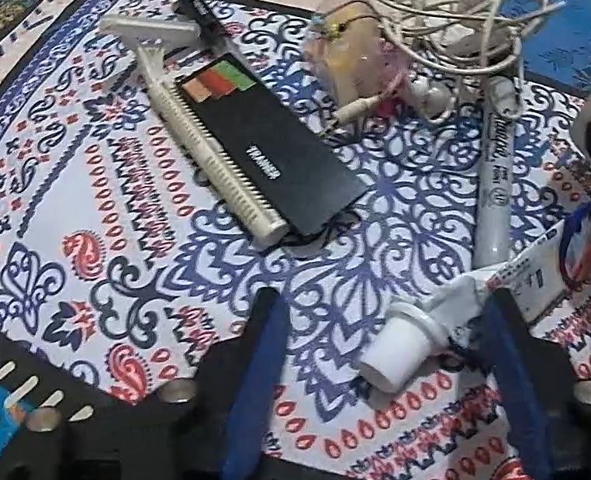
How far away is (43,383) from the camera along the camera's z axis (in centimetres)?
12.0

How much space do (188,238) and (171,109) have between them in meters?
0.047

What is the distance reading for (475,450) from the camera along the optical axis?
0.369 feet

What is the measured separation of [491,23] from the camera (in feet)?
0.447

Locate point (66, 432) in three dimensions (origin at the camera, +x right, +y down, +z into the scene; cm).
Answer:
(-4.4, 3.6, 7.6)

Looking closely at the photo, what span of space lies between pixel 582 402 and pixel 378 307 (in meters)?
0.070

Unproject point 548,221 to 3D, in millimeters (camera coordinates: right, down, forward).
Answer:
(85, -5, 145)

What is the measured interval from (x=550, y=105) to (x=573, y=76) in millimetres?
30

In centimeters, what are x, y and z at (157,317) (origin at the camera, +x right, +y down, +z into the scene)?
(-4.0, 2.2, 13.0)

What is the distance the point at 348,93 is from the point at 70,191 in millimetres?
101

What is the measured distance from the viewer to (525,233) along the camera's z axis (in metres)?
0.143

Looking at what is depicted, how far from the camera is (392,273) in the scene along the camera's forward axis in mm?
137

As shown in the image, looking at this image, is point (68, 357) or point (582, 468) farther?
point (68, 357)

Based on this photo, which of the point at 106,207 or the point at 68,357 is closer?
the point at 68,357

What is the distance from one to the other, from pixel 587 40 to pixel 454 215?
144 millimetres

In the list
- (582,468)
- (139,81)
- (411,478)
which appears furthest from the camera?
(139,81)

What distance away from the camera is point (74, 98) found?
6.65 inches

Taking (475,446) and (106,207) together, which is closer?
(475,446)

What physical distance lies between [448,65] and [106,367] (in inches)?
5.87

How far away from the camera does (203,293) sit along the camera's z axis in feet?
0.438

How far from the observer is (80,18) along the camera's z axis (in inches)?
7.56

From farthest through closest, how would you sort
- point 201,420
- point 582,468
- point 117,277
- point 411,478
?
point 117,277, point 411,478, point 201,420, point 582,468

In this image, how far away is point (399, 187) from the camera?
151 millimetres
